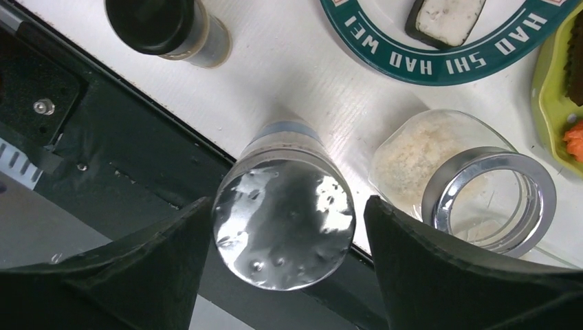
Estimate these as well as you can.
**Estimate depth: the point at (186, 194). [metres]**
Close to 0.272 metres.

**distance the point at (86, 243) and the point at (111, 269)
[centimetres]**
They're about 27.5 centimetres apart.

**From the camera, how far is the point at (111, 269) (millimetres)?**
About 66 millimetres from the camera.

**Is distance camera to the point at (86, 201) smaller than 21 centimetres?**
no

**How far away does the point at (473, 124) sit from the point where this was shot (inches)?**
7.4 inches or so.

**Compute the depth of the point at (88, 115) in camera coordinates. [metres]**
The depth is 0.253 metres.

